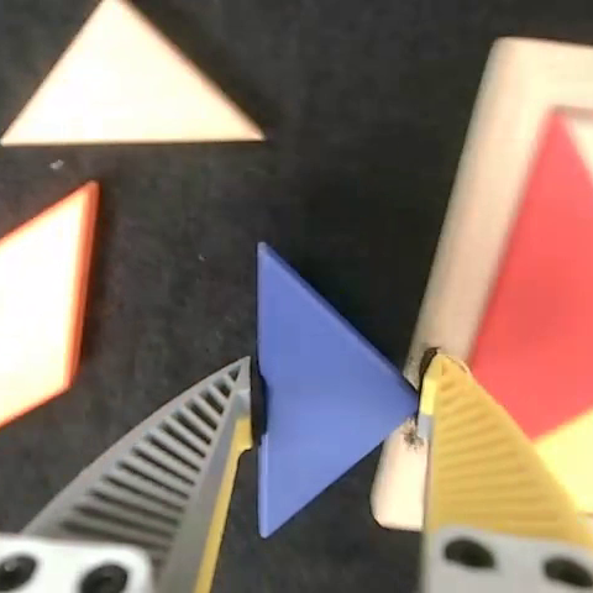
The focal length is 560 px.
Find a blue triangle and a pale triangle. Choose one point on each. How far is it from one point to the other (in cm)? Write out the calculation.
Blue triangle: at (337, 398), depth ≈ 11.9 cm
Pale triangle: at (122, 85), depth ≈ 10.0 cm
Difference in the image plane ≈ 7.1 cm
Depth difference = 11.9 − 10.0 = 1.9 cm
Distance = √(difference in the image plane² + depth difference²) = √(7.1² + 1.9²) = 7.3 cm
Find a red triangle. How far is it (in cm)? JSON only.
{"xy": [573, 332], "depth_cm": 12.4}
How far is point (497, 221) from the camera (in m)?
0.112
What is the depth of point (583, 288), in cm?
11.9
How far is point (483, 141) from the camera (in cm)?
10.5
